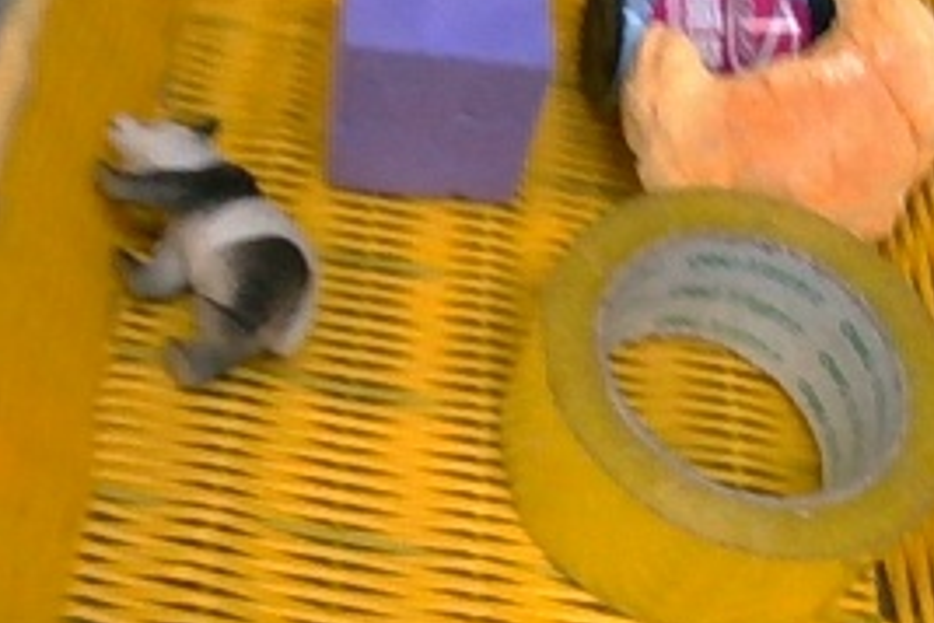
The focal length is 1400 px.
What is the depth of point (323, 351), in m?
0.392
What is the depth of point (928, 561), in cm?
37.3
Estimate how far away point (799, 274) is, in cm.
37.8
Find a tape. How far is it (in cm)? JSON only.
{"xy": [711, 561], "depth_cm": 32.4}
